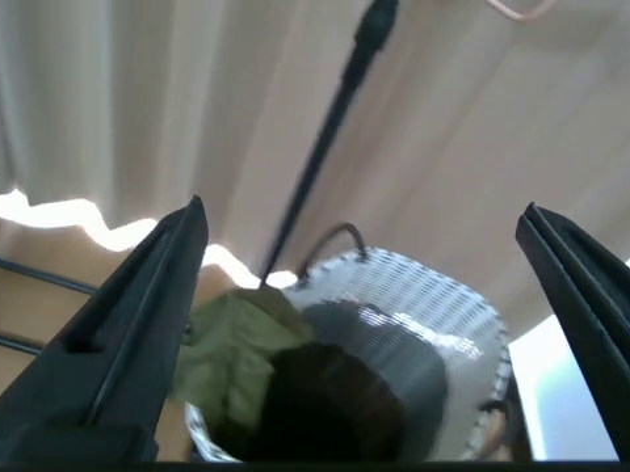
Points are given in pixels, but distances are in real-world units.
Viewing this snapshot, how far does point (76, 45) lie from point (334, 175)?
21.06 inches

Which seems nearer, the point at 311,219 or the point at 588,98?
the point at 588,98

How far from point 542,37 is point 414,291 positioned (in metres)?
0.493

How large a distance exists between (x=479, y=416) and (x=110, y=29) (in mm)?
843

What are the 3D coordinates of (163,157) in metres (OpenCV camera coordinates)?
(-0.326, -0.168, 0.932)

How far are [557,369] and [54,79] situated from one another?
4.193 ft

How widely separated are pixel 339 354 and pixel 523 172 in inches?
22.20

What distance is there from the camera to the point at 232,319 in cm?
48.1

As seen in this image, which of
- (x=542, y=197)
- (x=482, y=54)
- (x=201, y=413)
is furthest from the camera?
(x=542, y=197)

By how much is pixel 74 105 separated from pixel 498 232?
38.57 inches

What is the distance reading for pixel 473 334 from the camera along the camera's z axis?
0.743 meters

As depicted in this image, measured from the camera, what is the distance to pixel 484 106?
0.806m

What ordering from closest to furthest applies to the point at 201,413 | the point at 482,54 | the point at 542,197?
the point at 201,413, the point at 482,54, the point at 542,197

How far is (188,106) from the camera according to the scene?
843 mm

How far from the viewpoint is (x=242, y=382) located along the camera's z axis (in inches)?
20.44

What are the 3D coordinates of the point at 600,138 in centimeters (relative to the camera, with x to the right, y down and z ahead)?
(59.2, -20.3, 84.9)

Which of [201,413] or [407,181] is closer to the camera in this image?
[201,413]

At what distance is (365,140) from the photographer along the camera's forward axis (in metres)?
0.877

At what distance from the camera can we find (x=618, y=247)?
92.4 cm

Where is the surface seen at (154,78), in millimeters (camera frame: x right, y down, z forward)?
(-296, -293, 798)

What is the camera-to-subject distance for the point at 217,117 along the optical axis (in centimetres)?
85.8

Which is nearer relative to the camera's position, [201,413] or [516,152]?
[201,413]

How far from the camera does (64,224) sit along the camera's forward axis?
1011 millimetres
